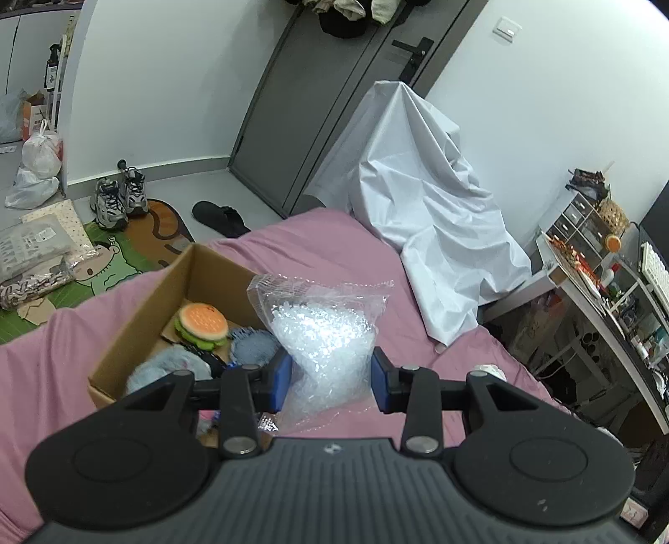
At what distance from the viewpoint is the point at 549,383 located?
0.863 metres

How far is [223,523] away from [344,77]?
1.368 meters

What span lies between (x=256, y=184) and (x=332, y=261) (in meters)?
1.118

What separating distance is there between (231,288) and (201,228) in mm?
932

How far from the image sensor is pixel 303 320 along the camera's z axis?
14.7cm

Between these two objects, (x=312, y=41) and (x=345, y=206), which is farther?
(x=312, y=41)

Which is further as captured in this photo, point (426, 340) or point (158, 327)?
point (426, 340)

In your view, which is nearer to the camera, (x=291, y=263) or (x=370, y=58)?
(x=291, y=263)

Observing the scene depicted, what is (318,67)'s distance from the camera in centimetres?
112.7

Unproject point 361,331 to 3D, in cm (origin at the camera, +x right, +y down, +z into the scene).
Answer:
(1.4, 2.5, 14.7)

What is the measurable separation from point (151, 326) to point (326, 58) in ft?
4.245

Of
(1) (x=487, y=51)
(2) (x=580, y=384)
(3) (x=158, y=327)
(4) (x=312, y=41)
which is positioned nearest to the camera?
(3) (x=158, y=327)

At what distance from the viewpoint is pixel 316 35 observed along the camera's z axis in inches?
42.06

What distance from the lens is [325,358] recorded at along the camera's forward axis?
13.7 centimetres

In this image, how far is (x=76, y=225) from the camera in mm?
806

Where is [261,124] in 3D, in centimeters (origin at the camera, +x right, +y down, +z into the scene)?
(-34.5, -76.6, 138.6)

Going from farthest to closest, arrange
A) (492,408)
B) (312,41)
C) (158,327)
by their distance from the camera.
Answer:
(312,41), (158,327), (492,408)

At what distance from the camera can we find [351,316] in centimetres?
15.2

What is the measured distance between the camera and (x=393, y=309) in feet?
1.806

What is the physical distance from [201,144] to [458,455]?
159.2cm

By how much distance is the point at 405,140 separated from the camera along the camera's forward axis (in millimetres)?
747

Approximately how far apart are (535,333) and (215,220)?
124.8 centimetres

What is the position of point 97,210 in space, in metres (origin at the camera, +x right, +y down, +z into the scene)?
(-0.848, -0.248, 0.876)
